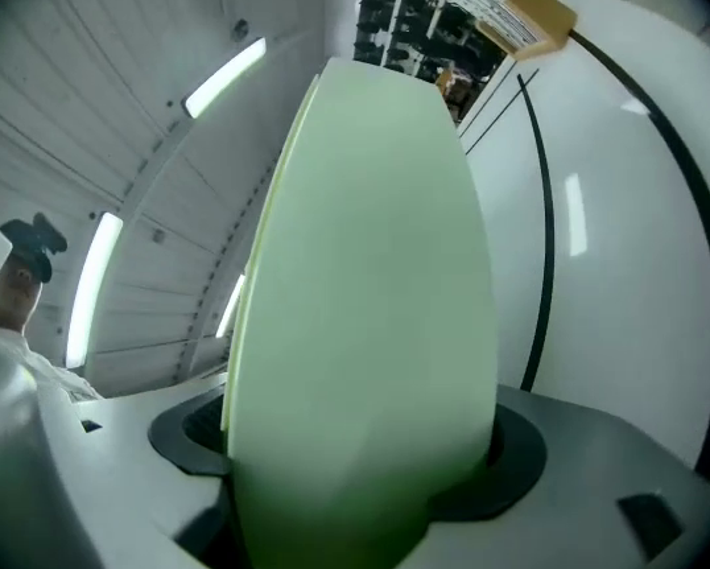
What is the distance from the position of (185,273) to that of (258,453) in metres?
3.152

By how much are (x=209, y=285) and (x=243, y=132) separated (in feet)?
8.068

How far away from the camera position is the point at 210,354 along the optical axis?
11.976 feet

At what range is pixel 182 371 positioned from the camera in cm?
272.6

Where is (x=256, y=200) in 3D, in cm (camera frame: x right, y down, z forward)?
(-176.6, -152.7, 319.2)

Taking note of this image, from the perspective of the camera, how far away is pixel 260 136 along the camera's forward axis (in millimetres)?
2476

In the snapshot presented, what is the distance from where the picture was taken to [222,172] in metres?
2.120

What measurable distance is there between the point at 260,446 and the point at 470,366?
0.330 feet

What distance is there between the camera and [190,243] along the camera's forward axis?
6.959ft

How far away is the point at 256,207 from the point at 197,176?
4.792 ft

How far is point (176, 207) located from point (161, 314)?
1.438 meters

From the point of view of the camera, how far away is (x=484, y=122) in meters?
0.194

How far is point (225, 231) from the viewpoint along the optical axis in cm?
277.6

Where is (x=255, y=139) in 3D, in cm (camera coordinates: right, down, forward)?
(-148.1, -219.6, 238.9)

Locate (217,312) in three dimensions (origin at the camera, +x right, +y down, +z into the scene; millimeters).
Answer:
(-2711, 571, 3436)

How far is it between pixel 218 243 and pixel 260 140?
1.789 meters

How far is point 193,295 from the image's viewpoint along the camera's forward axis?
8.374 ft

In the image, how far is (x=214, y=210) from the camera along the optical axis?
232.7cm
